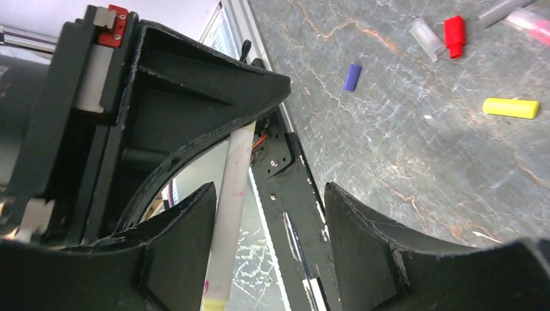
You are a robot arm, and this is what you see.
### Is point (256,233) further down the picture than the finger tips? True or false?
True.

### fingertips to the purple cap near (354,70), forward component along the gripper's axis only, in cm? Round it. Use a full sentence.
The remaining forward travel before the fingers are even with the purple cap near (354,70) is 20 cm.

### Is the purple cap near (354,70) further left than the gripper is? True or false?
false

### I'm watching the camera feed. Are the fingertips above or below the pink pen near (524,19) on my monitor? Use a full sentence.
In the photo, the fingertips are below the pink pen near (524,19).

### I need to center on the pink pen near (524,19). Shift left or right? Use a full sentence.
Relative to the gripper, the pink pen near (524,19) is on the right.

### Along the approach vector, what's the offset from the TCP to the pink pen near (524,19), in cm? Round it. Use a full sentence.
The approach-axis offset between the TCP and the pink pen near (524,19) is 13 cm.

